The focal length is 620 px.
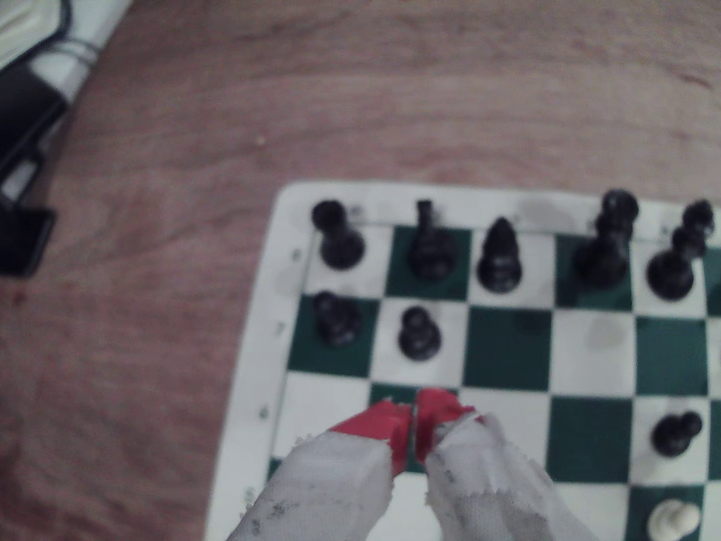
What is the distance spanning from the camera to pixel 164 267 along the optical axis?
11.84 inches

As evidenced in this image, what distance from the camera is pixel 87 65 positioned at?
41.5 centimetres

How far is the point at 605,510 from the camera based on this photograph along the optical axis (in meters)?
0.211

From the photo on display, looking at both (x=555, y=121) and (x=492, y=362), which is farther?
(x=555, y=121)

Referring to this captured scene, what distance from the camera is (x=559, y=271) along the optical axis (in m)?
0.262

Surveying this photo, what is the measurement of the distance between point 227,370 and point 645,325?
0.186 m

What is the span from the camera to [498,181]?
290 mm

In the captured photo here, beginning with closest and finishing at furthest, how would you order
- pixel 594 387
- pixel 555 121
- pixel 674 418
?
1. pixel 674 418
2. pixel 594 387
3. pixel 555 121

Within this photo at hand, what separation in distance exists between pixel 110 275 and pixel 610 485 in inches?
10.34

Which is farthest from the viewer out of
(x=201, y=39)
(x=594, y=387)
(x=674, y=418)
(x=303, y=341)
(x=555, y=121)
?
(x=201, y=39)

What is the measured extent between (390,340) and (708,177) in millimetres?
185

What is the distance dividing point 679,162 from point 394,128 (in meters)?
0.153

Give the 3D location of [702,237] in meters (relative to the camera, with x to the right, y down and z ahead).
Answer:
(0.132, -0.013, 0.206)

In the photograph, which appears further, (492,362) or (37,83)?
(37,83)

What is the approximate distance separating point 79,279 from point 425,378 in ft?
0.635

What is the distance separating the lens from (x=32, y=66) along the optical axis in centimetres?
43.7

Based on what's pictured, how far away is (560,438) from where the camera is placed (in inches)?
9.00

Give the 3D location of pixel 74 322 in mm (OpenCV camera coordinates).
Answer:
(-151, 27, 296)

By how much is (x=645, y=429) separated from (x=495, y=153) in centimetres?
15.3

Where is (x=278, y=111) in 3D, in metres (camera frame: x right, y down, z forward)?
(-0.046, -0.089, 0.335)

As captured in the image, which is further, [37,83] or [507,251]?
[37,83]

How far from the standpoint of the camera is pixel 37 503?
0.253 m

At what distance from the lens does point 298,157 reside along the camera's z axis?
1.040ft
